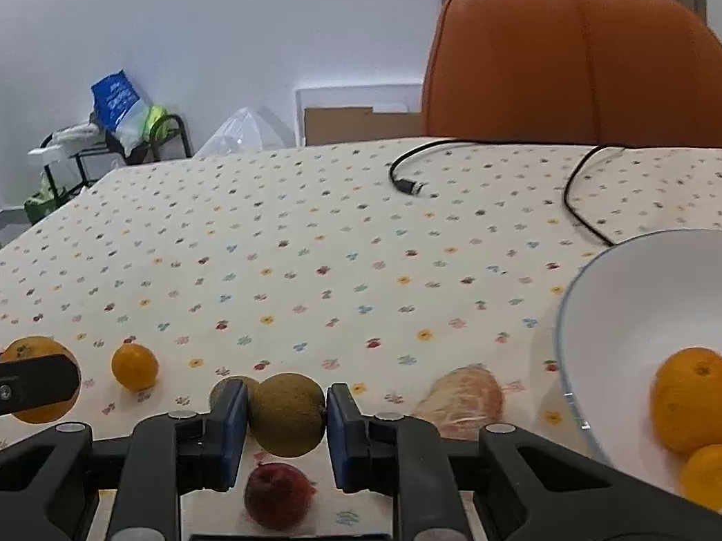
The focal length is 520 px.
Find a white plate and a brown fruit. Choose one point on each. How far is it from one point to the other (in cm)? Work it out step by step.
White plate: pixel (661, 294), depth ~ 20.4 cm
Brown fruit: pixel (289, 403), depth ~ 12.1 cm
Offset in the image plane ~ 18.1 cm
Depth offset = 20.4 - 12.1 = 8.3 cm
Straight-line distance = sqrt(offset in the image plane**2 + depth offset**2) = sqrt(18.1**2 + 8.3**2) = 19.9 cm
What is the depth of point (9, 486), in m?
0.072
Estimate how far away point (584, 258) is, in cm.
26.7
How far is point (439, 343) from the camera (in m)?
0.236
